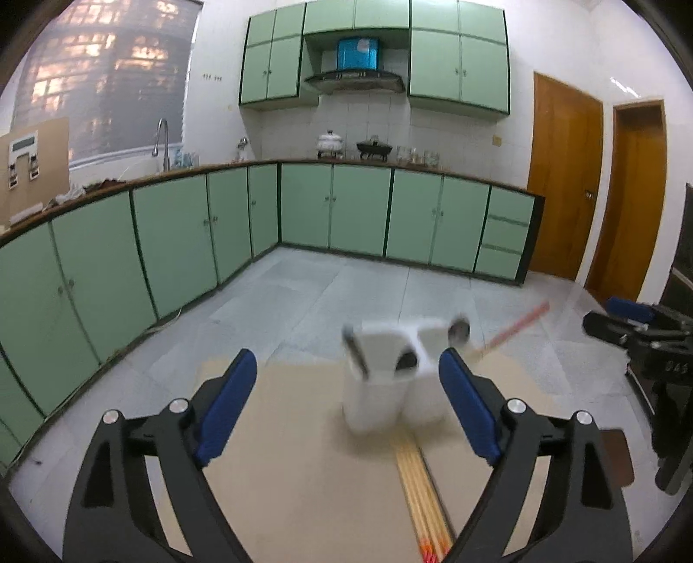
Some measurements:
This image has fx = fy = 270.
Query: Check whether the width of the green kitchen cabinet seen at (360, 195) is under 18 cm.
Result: no
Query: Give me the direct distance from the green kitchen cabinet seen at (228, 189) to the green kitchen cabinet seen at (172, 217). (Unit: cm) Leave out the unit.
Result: 47.0
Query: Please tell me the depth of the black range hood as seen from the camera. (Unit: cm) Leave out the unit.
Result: 174.5
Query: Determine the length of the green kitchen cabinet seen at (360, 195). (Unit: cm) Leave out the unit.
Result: 69.2
